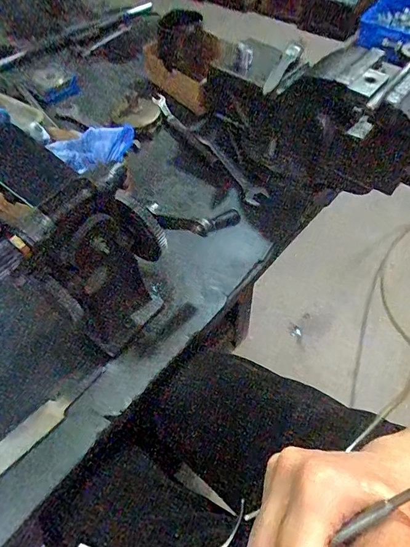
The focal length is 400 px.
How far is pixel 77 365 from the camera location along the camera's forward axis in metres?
0.408

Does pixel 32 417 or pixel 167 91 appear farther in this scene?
pixel 167 91

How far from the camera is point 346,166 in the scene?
54.1 cm

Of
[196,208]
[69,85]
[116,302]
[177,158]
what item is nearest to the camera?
[116,302]

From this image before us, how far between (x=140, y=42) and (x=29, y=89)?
211 millimetres

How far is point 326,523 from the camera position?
18.0 centimetres

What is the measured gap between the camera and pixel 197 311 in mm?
456

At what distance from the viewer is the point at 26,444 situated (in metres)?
0.365

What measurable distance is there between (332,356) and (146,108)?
2.576 ft

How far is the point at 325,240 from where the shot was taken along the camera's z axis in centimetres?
118.0

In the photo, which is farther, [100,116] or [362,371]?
[362,371]

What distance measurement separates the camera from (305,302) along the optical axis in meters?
1.142

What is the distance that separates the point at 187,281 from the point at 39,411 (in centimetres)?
19.9

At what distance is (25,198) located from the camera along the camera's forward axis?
50.0 cm

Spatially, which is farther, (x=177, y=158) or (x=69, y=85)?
(x=69, y=85)

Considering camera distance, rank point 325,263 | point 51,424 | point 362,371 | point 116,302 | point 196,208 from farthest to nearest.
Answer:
point 325,263 → point 362,371 → point 196,208 → point 116,302 → point 51,424

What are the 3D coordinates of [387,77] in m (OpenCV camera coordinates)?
(0.200, -0.214, 0.441)

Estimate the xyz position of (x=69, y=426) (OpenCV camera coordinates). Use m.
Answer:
(-0.126, 0.142, 0.375)

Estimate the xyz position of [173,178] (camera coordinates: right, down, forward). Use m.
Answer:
(-0.046, -0.137, 0.586)

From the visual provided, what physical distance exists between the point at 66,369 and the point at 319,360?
819 mm

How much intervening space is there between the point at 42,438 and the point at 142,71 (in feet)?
2.011

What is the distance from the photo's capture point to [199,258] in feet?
1.538

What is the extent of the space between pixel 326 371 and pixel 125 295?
2.610 feet
